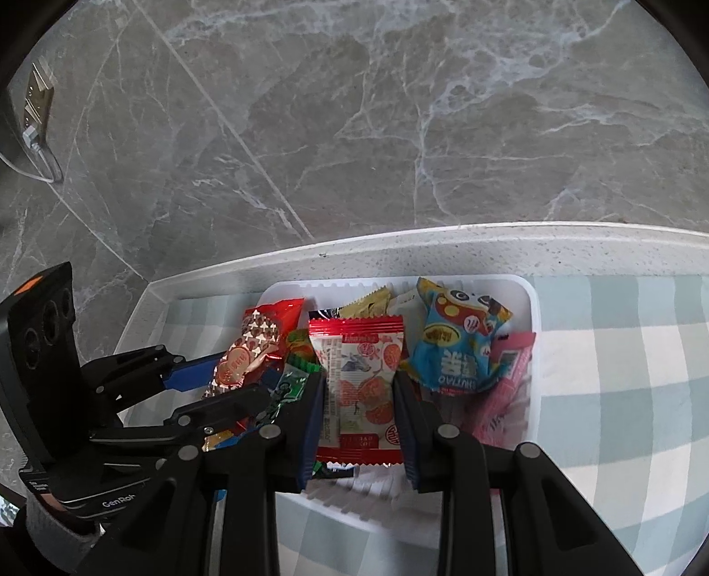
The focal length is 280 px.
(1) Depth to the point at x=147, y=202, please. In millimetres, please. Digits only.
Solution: 262
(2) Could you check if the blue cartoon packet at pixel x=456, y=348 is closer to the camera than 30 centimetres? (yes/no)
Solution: yes
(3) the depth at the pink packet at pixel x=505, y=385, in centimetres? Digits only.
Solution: 14.3
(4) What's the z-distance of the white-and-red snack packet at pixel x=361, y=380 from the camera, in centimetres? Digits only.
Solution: 11.3
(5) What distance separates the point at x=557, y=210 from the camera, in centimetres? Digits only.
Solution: 15.9
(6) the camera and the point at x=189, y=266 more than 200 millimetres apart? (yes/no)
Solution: yes
